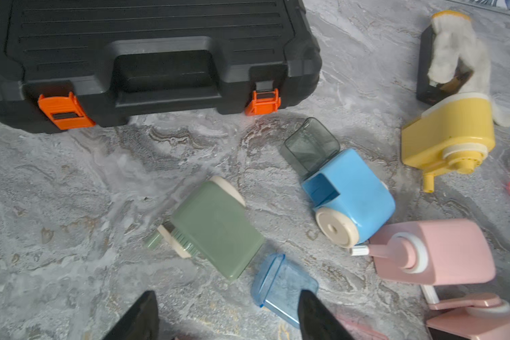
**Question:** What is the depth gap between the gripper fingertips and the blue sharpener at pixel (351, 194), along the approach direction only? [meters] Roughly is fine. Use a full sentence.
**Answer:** To be level with the blue sharpener at pixel (351, 194), the gripper must still advance 0.14 m.

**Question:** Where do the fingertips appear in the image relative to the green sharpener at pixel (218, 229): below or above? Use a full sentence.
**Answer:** The fingertips appear below the green sharpener at pixel (218, 229) in the image.

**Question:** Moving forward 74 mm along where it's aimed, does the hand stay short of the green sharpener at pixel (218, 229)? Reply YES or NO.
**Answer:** YES.

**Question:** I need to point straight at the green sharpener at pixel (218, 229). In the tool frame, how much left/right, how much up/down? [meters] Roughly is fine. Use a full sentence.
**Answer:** To line the gripper up with the green sharpener at pixel (218, 229) in its own frame, it should move 0.01 m to the left and 0.05 m down.

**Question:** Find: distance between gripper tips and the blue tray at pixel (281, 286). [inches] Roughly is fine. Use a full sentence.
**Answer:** The distance from the fingertips to the blue tray at pixel (281, 286) is 6 in.

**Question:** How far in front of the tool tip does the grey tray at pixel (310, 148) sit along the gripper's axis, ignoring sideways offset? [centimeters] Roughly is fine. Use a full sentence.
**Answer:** Counting only the direction the gripper points, the grey tray at pixel (310, 148) is ahead of the jaw tips by 23 cm.

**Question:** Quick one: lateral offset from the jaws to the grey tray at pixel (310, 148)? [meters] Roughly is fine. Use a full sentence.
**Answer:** The off-center distance of the grey tray at pixel (310, 148) from the gripper centerline is 0.11 m to the right.

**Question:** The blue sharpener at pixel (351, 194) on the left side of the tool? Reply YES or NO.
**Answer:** NO.

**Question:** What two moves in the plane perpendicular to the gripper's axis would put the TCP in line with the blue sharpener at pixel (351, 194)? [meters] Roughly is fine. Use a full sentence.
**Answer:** To center the blue sharpener at pixel (351, 194) on the tool axis, the gripper moves 0.13 m to the right and 0.03 m down.

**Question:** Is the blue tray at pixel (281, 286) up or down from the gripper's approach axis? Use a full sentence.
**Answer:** To aim directly at the blue tray at pixel (281, 286), the end effector must shift, in its own frame, down.

